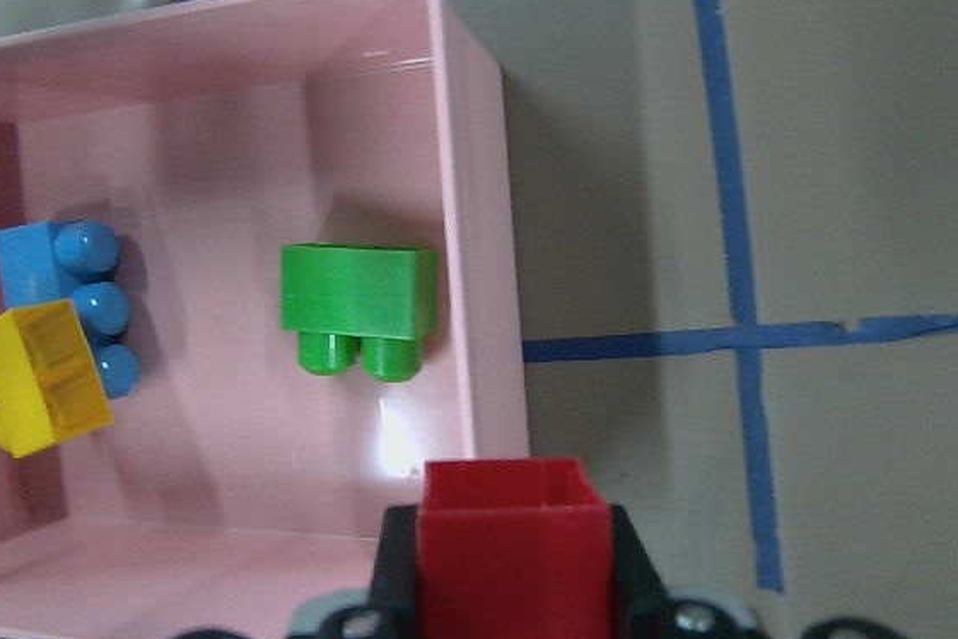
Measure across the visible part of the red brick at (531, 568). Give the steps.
Physical span ≈ 3.3 cm
Edge pixels: (417, 568), (613, 568)
Apparent span = 613 − 417 = 196 px
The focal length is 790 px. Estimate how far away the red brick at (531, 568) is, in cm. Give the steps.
Distance from the camera = focal length × physical span ÷ apparent span = 790 × 3.3 ÷ 196 = 13.3 cm
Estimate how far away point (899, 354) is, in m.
0.302
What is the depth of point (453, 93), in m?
0.255
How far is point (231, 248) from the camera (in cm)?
39.5
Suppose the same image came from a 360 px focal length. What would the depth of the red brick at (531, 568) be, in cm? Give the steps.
Distance from the camera = focal length × physical span ÷ apparent span = 360 × 3.3 ÷ 196 = 6.1 cm
